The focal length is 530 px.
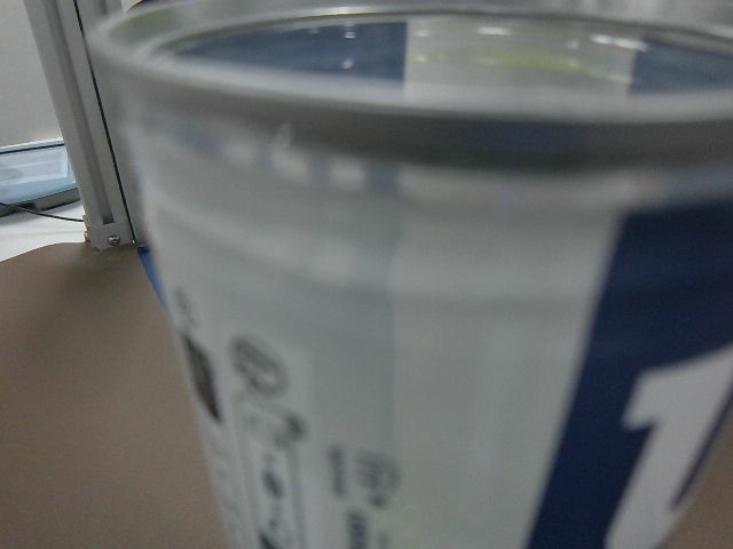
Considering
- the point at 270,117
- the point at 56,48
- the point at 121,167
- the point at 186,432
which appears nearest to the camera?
the point at 270,117

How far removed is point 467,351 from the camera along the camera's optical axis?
14.4cm

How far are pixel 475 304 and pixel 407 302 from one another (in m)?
0.019

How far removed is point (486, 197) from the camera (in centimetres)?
14.9

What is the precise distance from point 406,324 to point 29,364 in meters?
0.312

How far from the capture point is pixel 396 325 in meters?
0.141

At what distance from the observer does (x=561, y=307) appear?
0.154 m

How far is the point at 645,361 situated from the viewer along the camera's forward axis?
178 mm

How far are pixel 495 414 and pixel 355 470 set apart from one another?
0.043 meters

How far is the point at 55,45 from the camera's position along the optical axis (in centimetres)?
38.1

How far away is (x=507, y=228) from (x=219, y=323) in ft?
0.313

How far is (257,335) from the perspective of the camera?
159 millimetres

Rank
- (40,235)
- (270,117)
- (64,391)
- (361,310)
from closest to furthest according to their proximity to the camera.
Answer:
(361,310) → (270,117) → (64,391) → (40,235)

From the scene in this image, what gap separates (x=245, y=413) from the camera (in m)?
0.169

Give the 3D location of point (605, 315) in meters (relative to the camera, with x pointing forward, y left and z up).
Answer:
(0.165, -0.074, -0.012)

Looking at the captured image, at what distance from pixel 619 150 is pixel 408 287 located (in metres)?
0.090

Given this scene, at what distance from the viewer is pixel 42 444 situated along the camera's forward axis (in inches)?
11.55

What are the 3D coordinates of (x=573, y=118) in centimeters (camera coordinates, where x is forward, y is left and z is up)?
(16.5, -6.4, 4.9)

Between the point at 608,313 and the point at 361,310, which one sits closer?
the point at 361,310

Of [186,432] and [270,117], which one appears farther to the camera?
[186,432]

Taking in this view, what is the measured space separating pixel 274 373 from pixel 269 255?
3.5 centimetres

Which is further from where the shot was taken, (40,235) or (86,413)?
(40,235)

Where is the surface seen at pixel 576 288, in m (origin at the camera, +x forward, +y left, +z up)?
(0.158, -0.062, -0.004)
